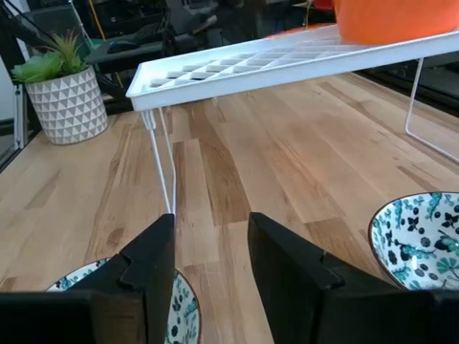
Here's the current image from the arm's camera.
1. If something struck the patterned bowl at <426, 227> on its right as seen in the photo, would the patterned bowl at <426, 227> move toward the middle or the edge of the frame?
the middle
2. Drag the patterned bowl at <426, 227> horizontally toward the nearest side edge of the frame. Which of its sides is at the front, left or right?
right
